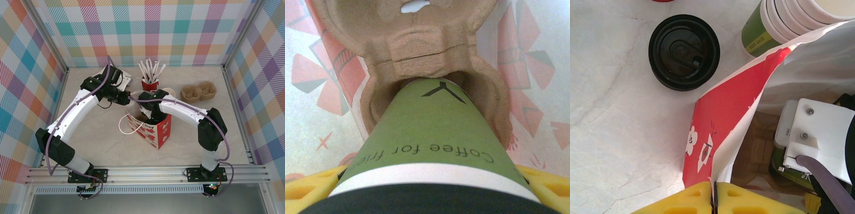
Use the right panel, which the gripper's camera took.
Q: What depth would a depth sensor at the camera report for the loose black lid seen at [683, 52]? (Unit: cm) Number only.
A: 28.3
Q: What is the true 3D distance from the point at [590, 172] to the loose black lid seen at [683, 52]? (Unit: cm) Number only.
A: 20.3
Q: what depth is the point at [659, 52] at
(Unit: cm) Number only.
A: 27.2
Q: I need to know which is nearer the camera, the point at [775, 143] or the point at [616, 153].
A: point at [775, 143]
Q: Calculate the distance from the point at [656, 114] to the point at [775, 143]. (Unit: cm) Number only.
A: 19.3
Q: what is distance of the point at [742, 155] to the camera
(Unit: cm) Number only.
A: 29.3
